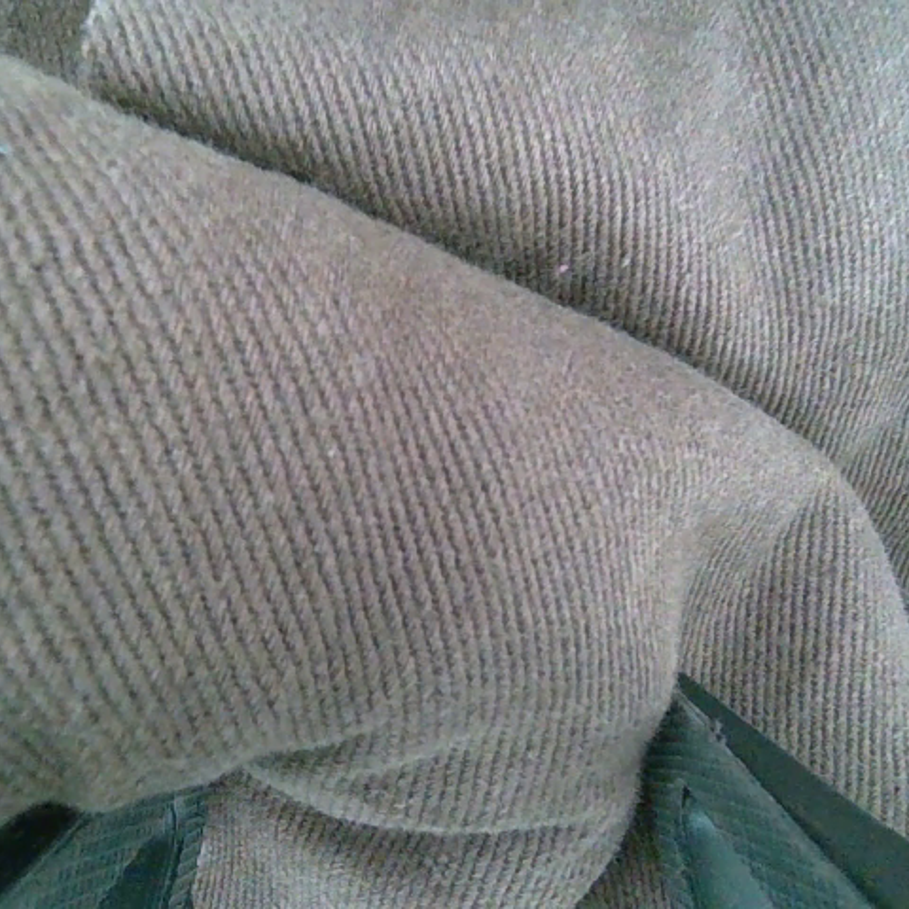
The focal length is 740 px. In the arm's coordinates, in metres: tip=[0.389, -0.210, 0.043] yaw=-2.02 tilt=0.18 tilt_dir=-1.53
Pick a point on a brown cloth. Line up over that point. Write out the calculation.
Brown cloth: at (334, 389)
Going straight down, the gripper lands at: (426, 717)
Offset right in the image ≈ -0.010 m
Offset up in the image ≈ 0.048 m
Image right, in the arm's axes = (cos(yaw), sin(yaw)) = (cos(-2.02), sin(-2.02)) = (-0.434, -0.901)
Image up, in the arm's axes = (-sin(yaw), cos(yaw)) = (0.901, -0.434)
Move = offset right × image right + offset up × image up = -0.010 × (-0.434, -0.901) + 0.048 × (0.901, -0.434) = (0.048, -0.012) m
New position = tip + move = (0.389, -0.210) + (0.048, -0.012) = (0.437, -0.222) m
Distance to move = √(0.048² + (-0.012)²) = 0.049 m
Already lined up (within 0.02 m)? 0.049 ≥ 0.02, so no
